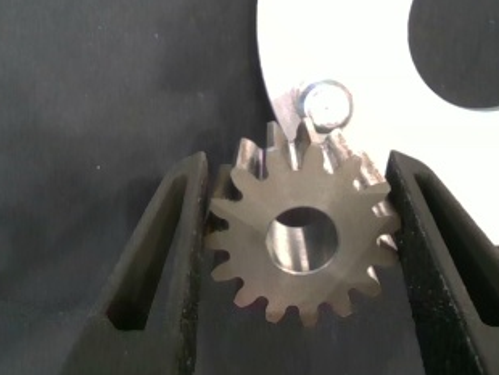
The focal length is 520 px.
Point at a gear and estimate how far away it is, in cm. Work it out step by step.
Location: (327, 247)
Opposite edges: (211, 211), (389, 233)
Size in the image = √((389 - 211)² + (233 - 211)²) = 179 px
Physical size ≈ 3.7 cm
Distance from the camera = focal length × physical size / size in the image = 520 × 3.7 / 179 = 10.7 cm
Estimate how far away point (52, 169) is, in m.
0.181
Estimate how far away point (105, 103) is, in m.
0.173
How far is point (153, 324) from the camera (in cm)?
16.8
